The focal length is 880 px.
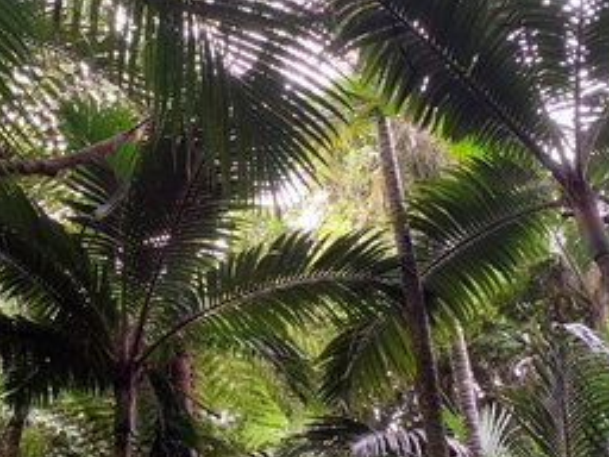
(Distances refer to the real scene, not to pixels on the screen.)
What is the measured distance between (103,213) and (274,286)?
122 cm

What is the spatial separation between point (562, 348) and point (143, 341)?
2705 millimetres

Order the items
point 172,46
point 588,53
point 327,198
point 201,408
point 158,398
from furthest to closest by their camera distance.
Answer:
point 327,198
point 201,408
point 158,398
point 588,53
point 172,46

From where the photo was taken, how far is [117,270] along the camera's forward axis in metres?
5.50

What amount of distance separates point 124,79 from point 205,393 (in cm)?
521

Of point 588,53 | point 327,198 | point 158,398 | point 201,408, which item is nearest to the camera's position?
point 588,53

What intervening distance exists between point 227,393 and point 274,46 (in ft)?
18.3

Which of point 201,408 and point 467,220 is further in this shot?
point 201,408

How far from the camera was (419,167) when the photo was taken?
883 cm

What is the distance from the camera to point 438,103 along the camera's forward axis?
15.9ft

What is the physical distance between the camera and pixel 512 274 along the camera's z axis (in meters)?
5.73

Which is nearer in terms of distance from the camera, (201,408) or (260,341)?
(260,341)

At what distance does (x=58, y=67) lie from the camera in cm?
469

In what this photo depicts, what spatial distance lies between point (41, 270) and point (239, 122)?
2597 mm

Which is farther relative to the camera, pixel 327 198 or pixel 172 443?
pixel 327 198

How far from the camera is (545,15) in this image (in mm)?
4742

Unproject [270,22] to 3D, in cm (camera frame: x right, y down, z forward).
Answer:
(-10, -60, 257)

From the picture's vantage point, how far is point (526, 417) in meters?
5.99

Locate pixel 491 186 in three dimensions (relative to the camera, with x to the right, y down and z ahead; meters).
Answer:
(1.13, -0.25, 5.46)

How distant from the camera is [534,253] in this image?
569 cm

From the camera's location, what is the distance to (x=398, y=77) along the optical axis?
15.6ft

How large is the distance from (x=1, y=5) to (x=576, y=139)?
10.3 ft

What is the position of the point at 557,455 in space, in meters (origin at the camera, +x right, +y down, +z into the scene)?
(1.62, 1.47, 5.72)
